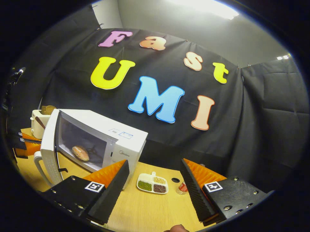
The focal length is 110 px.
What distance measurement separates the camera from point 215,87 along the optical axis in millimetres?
772

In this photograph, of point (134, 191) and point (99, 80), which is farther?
point (99, 80)

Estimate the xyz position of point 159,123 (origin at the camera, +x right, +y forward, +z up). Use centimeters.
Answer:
(3.1, 71.9, -6.3)

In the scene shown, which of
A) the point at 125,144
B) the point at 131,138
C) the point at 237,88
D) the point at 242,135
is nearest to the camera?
the point at 125,144

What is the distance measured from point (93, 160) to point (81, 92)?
2.080 feet

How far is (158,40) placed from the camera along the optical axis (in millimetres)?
748

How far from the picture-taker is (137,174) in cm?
46.3

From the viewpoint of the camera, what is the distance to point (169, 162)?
708 millimetres

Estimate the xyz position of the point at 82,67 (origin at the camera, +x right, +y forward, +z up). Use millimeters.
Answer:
(-642, 658, 490)

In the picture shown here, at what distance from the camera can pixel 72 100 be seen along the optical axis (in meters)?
0.659

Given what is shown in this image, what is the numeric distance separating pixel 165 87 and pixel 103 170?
72.3 cm

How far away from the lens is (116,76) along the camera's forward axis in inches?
27.36

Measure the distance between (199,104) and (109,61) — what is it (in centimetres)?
83.6

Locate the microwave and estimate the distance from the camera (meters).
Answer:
(122, 138), 0.323 meters

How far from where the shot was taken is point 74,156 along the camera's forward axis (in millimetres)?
318

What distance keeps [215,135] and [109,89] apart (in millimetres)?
918

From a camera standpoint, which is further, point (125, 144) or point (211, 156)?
point (211, 156)

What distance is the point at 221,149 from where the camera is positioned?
0.694 metres
